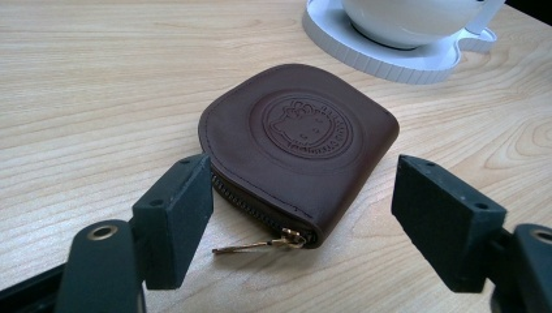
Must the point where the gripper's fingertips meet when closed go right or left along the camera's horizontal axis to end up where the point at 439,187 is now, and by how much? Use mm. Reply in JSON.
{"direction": "right", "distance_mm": 35}

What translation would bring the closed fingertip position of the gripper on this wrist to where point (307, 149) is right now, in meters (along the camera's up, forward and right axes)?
(0.011, 0.027, 0.006)

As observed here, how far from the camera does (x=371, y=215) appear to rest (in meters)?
0.155

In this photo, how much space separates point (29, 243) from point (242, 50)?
191mm

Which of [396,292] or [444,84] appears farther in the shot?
[444,84]

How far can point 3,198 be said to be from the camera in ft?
0.398

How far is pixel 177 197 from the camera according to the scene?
0.071 meters

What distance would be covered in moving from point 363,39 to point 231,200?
214 millimetres

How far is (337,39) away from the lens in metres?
0.255

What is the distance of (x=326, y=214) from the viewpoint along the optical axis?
121 mm

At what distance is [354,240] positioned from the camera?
0.143 meters

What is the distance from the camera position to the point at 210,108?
14.5 centimetres

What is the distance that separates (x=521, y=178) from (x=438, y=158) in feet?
0.210

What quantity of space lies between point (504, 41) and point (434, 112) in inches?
10.96

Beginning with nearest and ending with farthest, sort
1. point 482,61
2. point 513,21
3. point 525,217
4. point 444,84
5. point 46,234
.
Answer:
point 46,234, point 525,217, point 444,84, point 482,61, point 513,21

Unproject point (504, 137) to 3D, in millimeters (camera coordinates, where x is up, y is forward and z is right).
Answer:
(16, 231, 188)

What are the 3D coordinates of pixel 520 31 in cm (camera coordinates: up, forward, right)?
(19.4, 43.8, 38.0)

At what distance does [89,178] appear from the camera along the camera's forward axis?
13.5cm

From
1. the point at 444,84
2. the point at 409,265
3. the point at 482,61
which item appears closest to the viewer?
the point at 409,265

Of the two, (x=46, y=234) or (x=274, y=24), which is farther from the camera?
(x=274, y=24)

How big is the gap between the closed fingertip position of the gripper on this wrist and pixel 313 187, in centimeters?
1.7

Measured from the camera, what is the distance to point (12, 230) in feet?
0.374

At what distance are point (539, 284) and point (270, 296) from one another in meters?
0.091

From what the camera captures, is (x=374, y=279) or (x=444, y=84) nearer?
(x=374, y=279)

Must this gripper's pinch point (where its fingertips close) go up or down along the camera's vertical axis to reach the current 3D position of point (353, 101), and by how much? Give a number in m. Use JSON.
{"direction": "up", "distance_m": 0.041}

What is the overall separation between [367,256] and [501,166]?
5.67 inches

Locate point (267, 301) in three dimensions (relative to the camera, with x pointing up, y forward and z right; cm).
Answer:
(-6.0, 11.7, -0.4)
